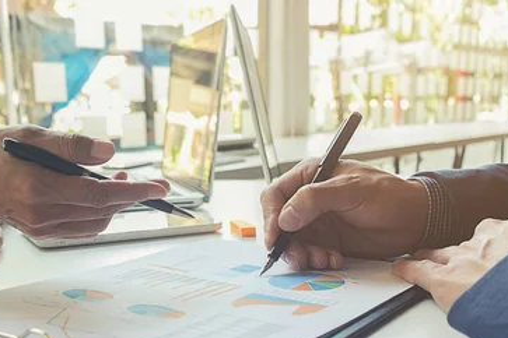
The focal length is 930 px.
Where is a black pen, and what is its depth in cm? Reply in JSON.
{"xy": [77, 171], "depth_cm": 66.0}
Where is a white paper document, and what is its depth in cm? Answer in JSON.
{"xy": [171, 319], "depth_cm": 57.9}
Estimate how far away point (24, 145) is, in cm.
64.7
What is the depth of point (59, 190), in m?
0.657
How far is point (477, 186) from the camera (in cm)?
74.6
